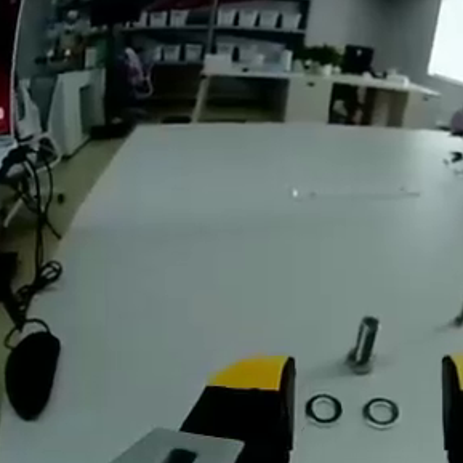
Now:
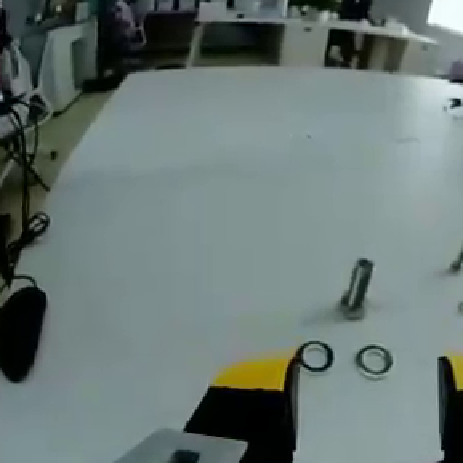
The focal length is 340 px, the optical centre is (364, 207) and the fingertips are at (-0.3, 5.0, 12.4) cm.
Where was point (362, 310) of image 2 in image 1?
[369, 364]
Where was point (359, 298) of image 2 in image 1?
[366, 354]
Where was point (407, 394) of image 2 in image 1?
[413, 442]
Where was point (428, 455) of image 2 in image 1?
out of view
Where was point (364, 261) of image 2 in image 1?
[370, 320]
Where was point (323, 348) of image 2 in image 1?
[331, 401]
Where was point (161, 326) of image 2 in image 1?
[172, 375]
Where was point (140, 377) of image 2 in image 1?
[151, 421]
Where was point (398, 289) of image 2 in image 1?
[403, 343]
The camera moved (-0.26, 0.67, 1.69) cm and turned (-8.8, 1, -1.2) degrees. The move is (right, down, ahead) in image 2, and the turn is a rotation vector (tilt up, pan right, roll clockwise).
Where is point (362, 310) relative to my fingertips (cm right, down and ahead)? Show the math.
Same point in image 1: (369, 364)
Lens distortion: too large to triangulate
Depth by eye ≈ 34.1 cm
Right of the camera ≈ -0.2 cm
Down from the camera ≈ 10.7 cm
Offset = (right, down, depth) − fingertips = (-0.2, 10.7, 34.1) − (-0.3, 5.0, 12.4) = (0.1, 5.7, 21.7) cm
Between the fingers? no
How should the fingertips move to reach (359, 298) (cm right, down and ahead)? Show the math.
Same point in image 1: (366, 354)
Lens distortion: too large to triangulate
Depth by eye ≈ 32.5 cm
Right of the camera ≈ -0.5 cm
Down from the camera ≈ 9.0 cm
Offset = (right, down, depth) − fingertips = (-0.5, 9.0, 32.5) − (-0.3, 5.0, 12.4) = (-0.2, 4.0, 20.1) cm
Between the fingers? no
